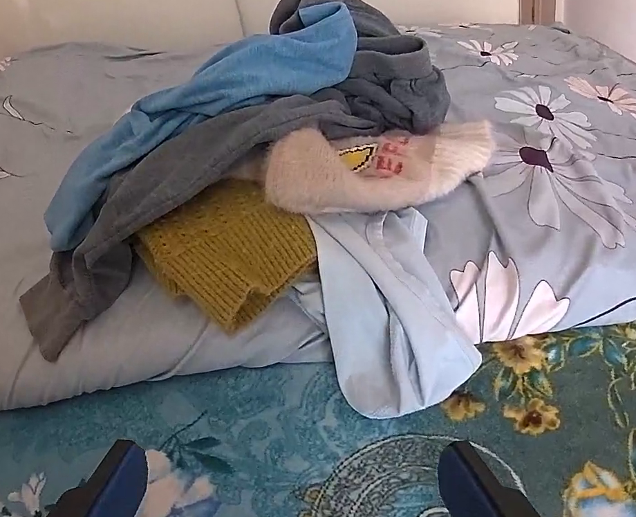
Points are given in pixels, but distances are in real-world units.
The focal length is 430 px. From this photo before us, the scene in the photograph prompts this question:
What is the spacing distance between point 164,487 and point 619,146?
661 mm

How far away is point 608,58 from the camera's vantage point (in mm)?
743

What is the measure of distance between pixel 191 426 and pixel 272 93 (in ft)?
0.914

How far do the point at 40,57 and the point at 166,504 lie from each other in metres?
1.208

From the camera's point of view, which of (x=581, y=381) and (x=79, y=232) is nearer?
(x=581, y=381)

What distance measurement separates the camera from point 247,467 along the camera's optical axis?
25.7 centimetres

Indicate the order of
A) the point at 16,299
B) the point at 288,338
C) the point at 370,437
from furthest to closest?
the point at 16,299, the point at 288,338, the point at 370,437

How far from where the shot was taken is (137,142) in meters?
0.337

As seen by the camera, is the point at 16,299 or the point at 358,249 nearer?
the point at 358,249

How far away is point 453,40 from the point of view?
848 millimetres

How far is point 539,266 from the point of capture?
0.979ft

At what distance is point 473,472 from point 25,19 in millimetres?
1762

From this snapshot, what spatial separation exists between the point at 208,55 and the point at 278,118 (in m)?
0.820

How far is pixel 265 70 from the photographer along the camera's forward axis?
342mm

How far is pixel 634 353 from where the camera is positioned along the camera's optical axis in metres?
0.275

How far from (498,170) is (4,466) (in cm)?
53.5

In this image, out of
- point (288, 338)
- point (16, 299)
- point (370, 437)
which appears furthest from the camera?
point (16, 299)

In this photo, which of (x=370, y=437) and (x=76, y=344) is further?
(x=76, y=344)

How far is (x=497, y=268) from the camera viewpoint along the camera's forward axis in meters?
0.307

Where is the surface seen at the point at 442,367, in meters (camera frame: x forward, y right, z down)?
(0.253, 0.079, 0.066)

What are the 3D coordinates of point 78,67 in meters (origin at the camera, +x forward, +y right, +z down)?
(0.949, -0.630, -0.554)

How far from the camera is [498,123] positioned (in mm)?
506

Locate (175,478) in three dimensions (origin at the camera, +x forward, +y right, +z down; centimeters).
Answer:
(25.5, -10.0, 15.1)
